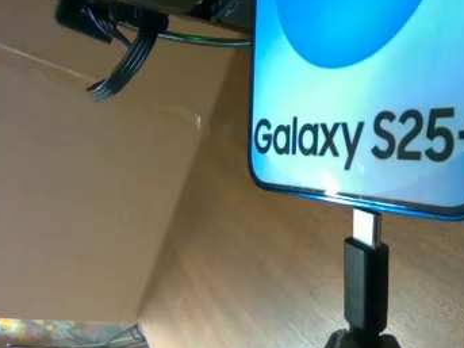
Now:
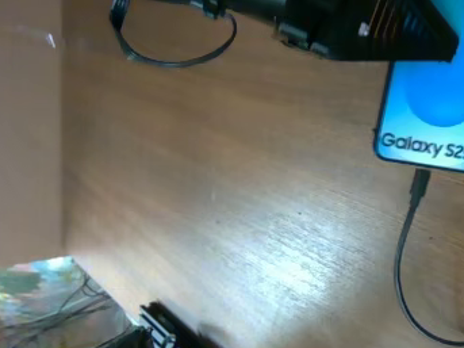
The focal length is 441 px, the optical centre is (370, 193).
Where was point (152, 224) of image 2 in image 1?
[238, 338]
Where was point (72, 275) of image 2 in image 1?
hidden
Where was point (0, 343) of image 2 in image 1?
out of view
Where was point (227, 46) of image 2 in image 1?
hidden
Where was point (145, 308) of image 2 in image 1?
out of view
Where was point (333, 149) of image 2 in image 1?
out of view
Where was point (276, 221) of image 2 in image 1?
out of view
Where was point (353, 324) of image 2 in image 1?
out of view
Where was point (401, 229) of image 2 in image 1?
out of view
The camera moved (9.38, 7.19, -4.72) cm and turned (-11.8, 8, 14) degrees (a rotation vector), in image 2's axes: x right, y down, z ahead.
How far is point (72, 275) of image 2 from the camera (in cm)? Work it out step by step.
Match in image 1: hidden, so can't triangulate
Depth by eye ≈ 233.1 cm
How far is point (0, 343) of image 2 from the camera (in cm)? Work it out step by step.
Match in image 1: out of view, so can't triangulate
Depth by eye ≈ 216.0 cm
